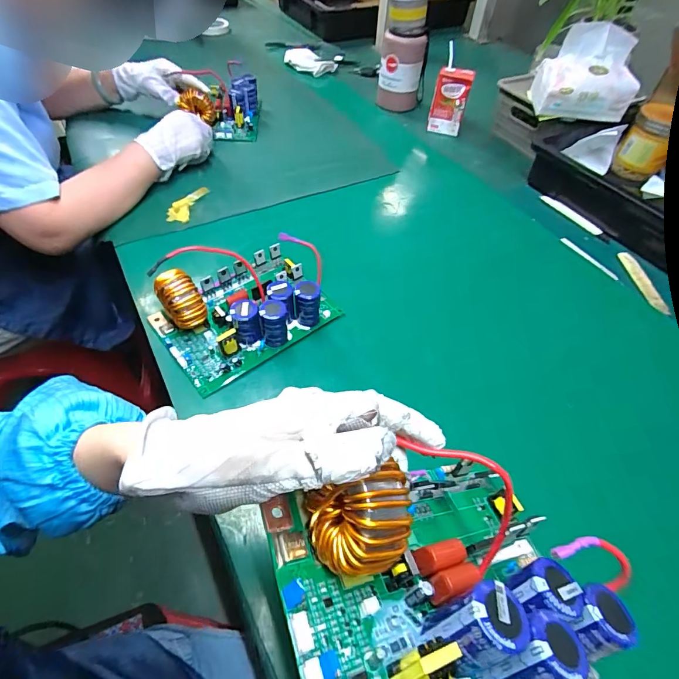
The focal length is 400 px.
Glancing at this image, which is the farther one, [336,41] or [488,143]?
[336,41]

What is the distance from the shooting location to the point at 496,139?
80.5 centimetres

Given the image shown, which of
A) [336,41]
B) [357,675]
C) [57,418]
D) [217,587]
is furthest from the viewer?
[336,41]

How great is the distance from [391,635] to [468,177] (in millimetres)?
705

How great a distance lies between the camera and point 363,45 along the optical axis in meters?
1.20

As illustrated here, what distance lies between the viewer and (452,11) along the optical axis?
1.31 metres

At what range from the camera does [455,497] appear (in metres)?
0.30

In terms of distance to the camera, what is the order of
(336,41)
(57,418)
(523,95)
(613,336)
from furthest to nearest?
1. (336,41)
2. (523,95)
3. (613,336)
4. (57,418)

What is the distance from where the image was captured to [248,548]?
33.8 cm

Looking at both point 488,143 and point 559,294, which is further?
point 488,143

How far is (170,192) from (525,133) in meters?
0.67

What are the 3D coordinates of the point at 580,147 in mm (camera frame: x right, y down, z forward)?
(439, -350, 723)

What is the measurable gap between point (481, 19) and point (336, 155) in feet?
3.08

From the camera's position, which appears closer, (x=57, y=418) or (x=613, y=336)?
(x=57, y=418)

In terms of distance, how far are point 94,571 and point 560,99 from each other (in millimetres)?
1368

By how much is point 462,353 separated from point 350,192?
1.134 feet

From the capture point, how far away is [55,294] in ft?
2.07

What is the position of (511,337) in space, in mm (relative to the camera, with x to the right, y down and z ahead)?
(291, -3, 671)

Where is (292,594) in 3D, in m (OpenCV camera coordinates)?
(-0.023, 0.125, 0.195)

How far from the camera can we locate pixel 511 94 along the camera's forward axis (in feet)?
2.58

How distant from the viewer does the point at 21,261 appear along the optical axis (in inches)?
23.59

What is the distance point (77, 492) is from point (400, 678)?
211 millimetres

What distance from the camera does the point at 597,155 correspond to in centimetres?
77.2
